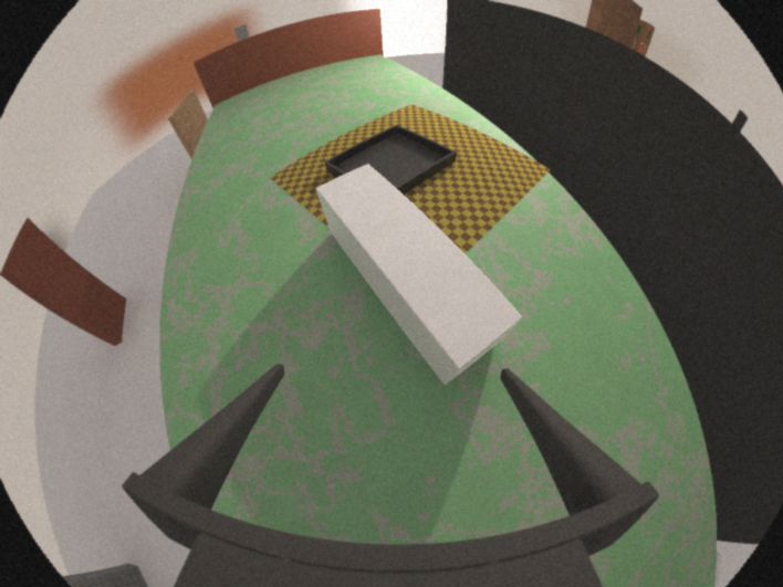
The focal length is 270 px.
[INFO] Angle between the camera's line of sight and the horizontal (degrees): 63°
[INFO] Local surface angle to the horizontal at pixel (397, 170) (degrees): 0°
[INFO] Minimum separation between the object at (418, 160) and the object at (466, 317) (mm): 9 mm
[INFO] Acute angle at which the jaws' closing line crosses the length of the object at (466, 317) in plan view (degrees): 55°
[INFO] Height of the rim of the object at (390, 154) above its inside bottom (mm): 14 mm
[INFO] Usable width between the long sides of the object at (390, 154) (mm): 115 mm
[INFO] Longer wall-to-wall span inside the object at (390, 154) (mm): 137 mm
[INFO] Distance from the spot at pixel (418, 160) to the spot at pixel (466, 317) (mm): 278 mm
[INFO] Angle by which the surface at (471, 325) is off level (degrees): 0°
